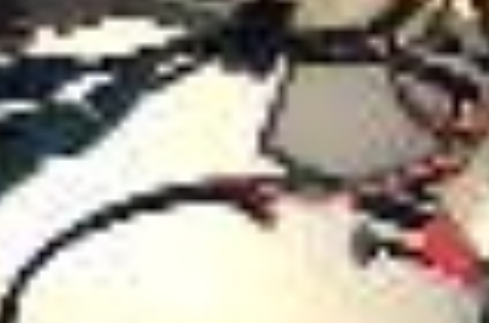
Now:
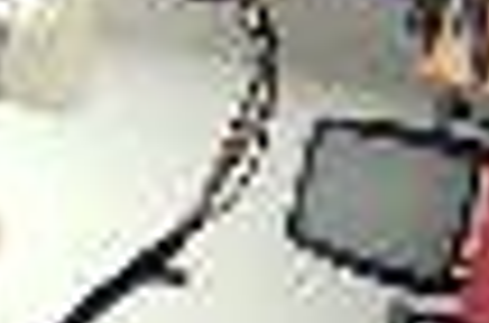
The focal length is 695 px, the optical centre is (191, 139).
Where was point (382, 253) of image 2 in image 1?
[354, 177]
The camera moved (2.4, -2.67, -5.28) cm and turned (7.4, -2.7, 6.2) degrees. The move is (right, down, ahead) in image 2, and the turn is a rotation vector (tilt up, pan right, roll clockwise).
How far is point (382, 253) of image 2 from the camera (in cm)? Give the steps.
Match in image 1: (354, 177)
Lens distortion: too large to triangulate
Estimated depth ~ 199.6 cm
